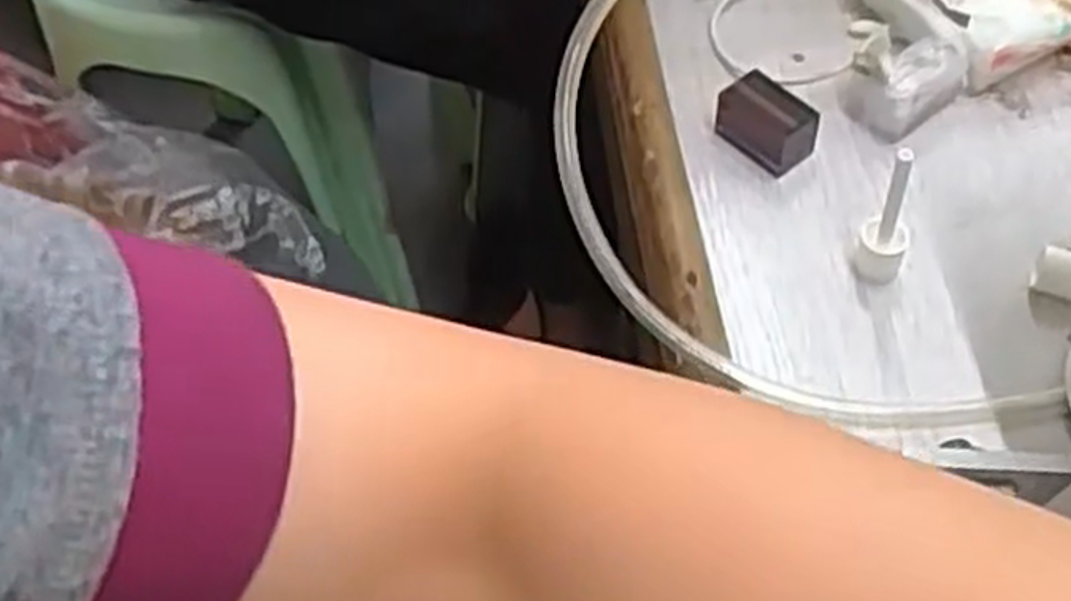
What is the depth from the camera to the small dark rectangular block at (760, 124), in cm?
50.8
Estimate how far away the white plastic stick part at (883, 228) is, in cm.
45.3
